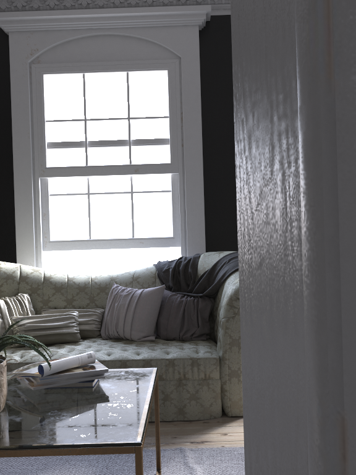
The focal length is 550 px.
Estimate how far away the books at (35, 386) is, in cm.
260.1
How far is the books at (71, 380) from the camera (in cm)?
261.0
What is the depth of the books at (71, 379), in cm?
260.8
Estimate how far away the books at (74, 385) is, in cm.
260.6
